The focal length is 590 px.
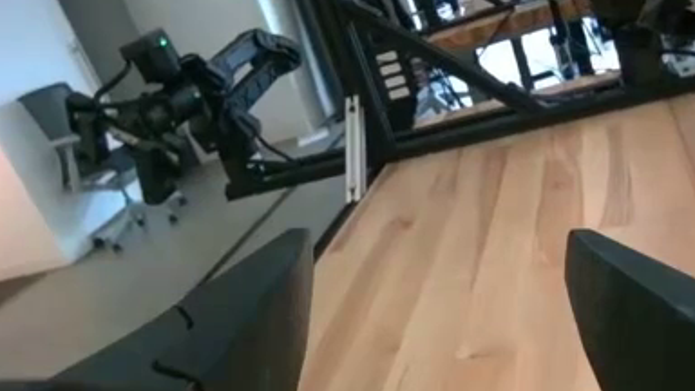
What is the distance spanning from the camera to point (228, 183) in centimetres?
96.5

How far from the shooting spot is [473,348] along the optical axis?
0.400 metres

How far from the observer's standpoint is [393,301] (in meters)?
0.494

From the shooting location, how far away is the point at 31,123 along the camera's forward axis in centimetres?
377.9

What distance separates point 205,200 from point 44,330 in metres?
1.392

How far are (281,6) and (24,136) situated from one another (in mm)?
2015

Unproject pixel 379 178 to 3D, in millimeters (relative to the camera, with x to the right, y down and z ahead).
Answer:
(44, -24, 792)

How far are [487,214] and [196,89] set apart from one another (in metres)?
0.487

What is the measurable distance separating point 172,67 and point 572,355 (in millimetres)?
670

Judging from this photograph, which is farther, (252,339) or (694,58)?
(694,58)

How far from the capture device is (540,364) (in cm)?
36.0

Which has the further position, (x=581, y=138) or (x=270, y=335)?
(x=581, y=138)

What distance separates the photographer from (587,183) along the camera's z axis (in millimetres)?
549

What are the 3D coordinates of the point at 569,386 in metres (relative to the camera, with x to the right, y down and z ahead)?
(0.127, 0.109, 0.335)

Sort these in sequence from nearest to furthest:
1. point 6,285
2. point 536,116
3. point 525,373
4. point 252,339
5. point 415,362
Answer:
point 252,339
point 525,373
point 415,362
point 536,116
point 6,285

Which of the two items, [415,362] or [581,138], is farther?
[581,138]

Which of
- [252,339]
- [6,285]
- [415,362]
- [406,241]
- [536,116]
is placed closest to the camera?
[252,339]

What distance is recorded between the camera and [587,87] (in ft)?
2.428

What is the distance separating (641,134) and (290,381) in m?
0.606

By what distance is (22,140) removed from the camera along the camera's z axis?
12.185 ft

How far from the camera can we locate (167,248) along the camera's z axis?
3609mm

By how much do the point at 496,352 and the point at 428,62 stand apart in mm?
459

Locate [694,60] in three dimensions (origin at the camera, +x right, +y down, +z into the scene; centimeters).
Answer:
(41.6, -16.1, 66.3)
